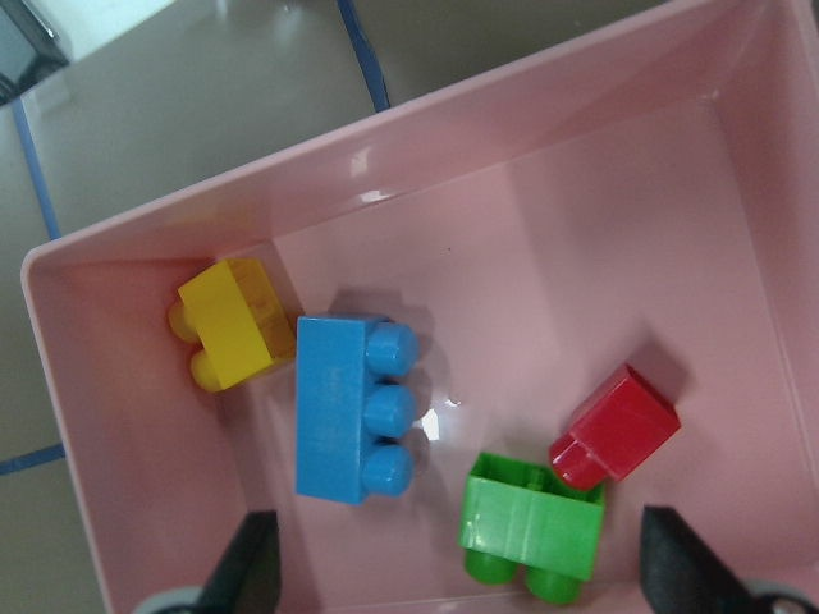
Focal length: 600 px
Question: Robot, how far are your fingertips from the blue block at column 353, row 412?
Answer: 0.144 meters

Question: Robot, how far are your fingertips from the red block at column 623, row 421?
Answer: 0.129 meters

